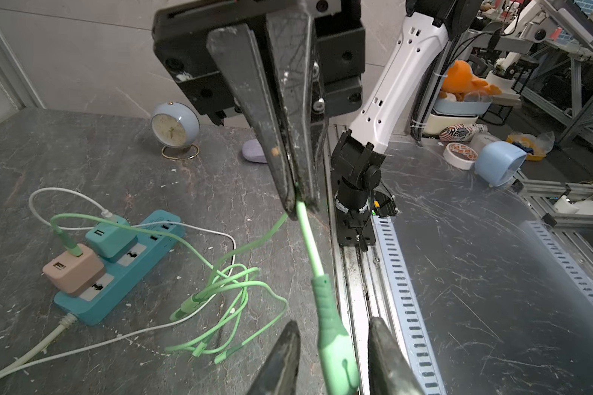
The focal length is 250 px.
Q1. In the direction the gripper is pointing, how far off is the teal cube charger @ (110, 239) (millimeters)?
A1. Measured along the approach axis, the fingertips are short of the teal cube charger @ (110, 239) by 203 mm.

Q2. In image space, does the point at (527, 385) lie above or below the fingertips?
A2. The point at (527, 385) appears below the fingertips in the photo.

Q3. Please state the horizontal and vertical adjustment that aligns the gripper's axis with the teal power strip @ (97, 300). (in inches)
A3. The sideways and vertical offset from the gripper's axis to the teal power strip @ (97, 300) is 11.5 in left and 6.5 in down.

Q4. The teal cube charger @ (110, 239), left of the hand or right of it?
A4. To line up with the teal cube charger @ (110, 239), the gripper must shift left.

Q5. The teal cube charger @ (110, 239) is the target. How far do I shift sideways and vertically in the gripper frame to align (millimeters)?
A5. The in-plane displacement from the gripper axis to the teal cube charger @ (110, 239) amounts to 289 mm left and 110 mm down.

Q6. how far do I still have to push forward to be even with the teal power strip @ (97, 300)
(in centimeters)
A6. The forward distance from the fingertips along the tool axis to the teal power strip @ (97, 300) is 15.9 cm.

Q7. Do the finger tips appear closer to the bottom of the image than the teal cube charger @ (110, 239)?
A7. Yes.

